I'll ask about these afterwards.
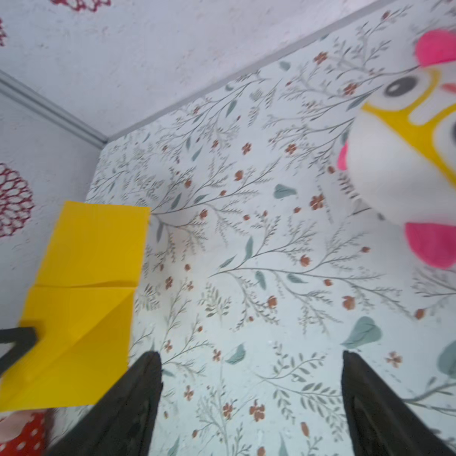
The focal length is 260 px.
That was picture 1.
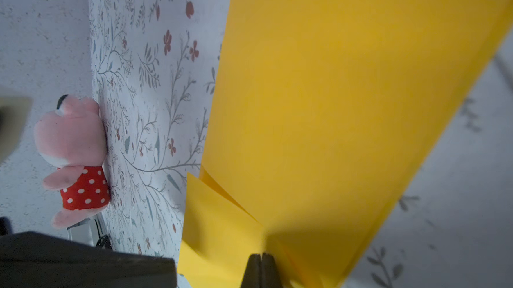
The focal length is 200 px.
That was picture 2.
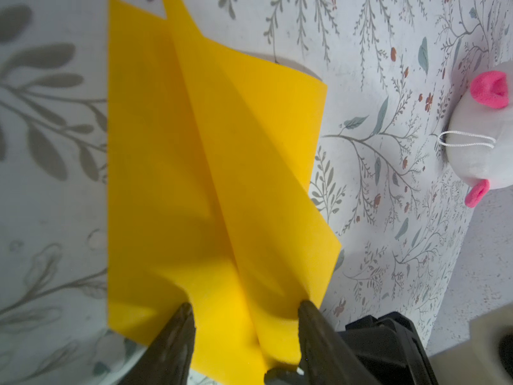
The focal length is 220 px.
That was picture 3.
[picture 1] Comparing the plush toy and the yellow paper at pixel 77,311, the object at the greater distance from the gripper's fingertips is the yellow paper.
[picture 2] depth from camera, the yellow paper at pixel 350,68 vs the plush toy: closer
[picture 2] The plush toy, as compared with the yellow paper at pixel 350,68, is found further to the left in the image.
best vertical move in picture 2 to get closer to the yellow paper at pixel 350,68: up
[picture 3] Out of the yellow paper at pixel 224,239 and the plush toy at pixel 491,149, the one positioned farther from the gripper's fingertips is the plush toy.
